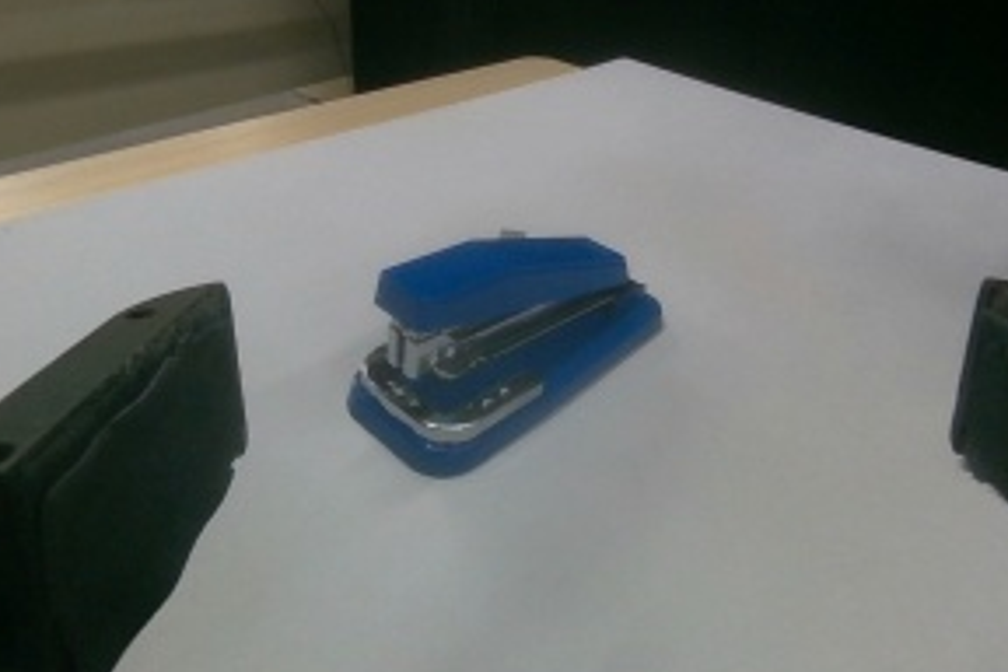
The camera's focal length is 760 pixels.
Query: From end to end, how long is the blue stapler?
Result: 113mm
